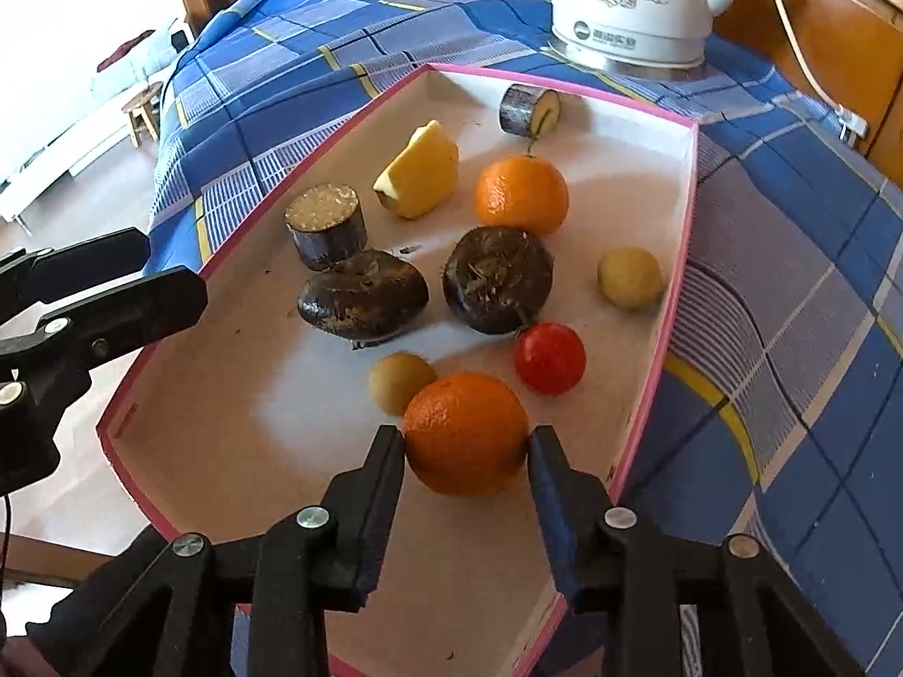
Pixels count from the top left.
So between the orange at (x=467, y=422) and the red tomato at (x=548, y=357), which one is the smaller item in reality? The red tomato
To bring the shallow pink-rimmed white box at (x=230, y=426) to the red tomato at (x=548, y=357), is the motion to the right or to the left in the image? Right
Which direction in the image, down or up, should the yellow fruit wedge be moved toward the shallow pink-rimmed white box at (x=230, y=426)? Down
